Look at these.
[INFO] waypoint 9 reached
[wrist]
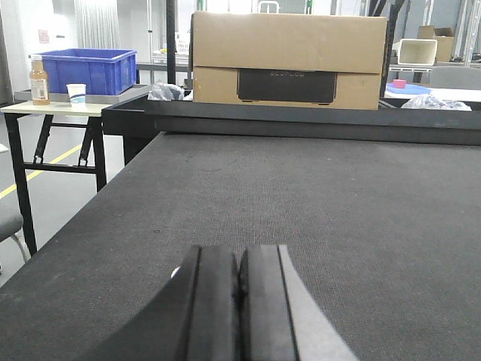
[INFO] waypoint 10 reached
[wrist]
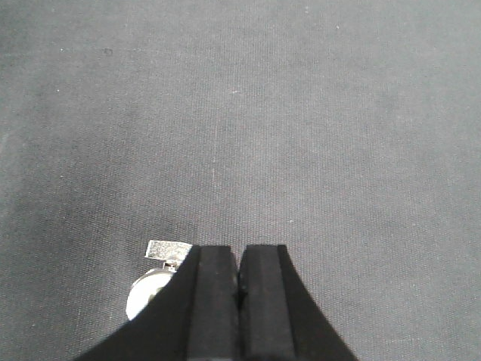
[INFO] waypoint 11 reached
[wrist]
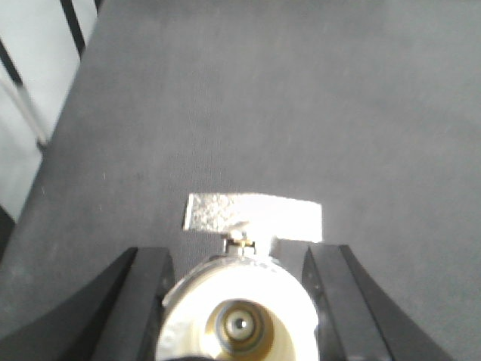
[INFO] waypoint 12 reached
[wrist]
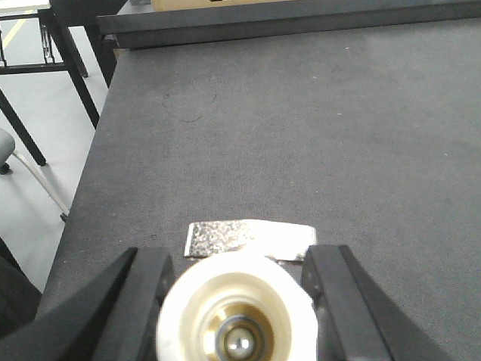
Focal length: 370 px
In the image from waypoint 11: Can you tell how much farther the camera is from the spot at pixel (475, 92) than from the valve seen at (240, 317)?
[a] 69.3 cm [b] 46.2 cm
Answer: [b]
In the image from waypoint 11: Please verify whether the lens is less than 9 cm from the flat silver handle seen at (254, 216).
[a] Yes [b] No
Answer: [b]
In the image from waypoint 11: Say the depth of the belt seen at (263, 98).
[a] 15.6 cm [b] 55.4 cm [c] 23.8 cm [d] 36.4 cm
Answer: [b]
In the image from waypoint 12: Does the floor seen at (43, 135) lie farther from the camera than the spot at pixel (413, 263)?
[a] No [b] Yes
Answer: [b]
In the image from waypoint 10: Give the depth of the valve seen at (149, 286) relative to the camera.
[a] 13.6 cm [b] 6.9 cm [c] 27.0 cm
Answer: [c]
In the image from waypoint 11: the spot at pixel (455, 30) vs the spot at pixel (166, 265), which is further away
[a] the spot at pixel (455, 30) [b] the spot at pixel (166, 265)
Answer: [a]
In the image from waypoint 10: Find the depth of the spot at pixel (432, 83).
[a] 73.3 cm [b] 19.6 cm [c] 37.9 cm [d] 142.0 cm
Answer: [c]
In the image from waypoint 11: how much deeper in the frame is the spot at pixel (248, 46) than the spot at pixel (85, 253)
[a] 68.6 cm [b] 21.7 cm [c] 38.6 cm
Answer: [b]
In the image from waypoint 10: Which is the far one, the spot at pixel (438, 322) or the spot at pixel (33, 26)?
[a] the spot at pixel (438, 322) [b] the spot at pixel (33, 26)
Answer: [b]
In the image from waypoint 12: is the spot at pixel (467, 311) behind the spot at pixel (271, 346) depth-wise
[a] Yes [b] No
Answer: [a]
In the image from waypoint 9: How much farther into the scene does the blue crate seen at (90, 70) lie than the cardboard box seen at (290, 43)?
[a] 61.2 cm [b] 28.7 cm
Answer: [a]
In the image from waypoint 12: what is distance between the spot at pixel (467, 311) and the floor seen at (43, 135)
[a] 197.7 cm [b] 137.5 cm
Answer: [a]
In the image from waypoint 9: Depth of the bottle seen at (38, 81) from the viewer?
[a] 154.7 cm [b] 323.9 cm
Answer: [a]
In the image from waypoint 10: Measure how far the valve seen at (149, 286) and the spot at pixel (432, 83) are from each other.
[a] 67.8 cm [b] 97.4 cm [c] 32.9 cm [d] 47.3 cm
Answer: [c]
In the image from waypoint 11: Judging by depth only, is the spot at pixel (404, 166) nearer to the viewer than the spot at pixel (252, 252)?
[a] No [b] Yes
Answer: [a]
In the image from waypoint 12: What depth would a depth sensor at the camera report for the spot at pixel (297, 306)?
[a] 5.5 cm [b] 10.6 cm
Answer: [b]
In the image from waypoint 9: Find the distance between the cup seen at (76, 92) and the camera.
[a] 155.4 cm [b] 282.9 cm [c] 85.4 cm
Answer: [a]
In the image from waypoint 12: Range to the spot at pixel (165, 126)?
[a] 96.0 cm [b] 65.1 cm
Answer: [b]
